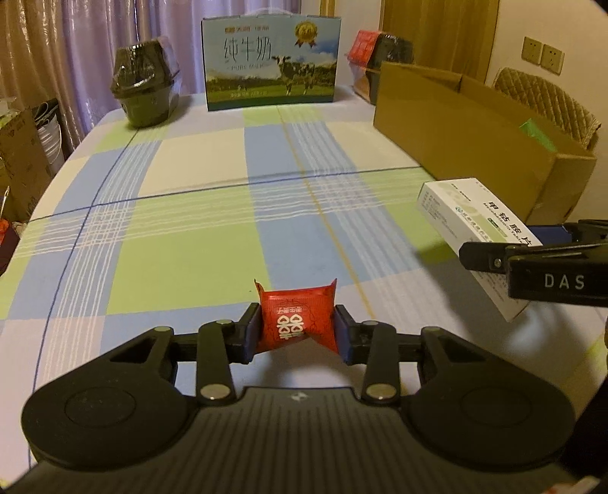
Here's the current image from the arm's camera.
Distance of the spot at x=79, y=150 from the lens? Tell me briefly.

41.6 centimeters.

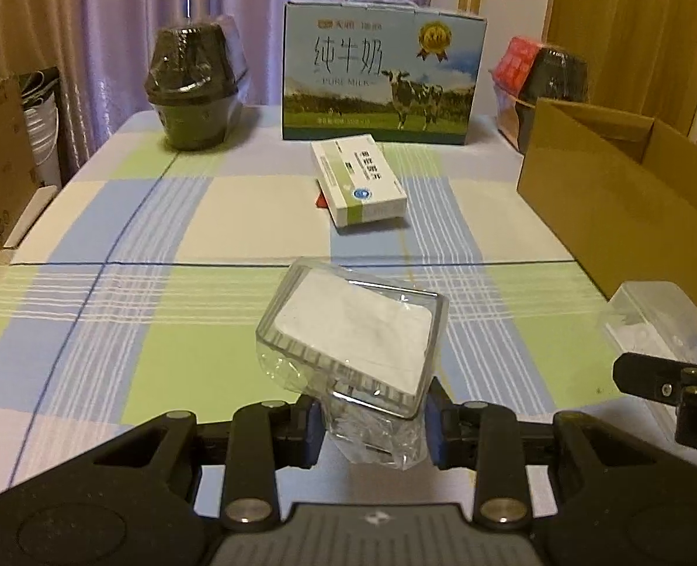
Distance of the spot at x=167, y=299 from the lens? Tell me briefly.

34.0 centimeters.

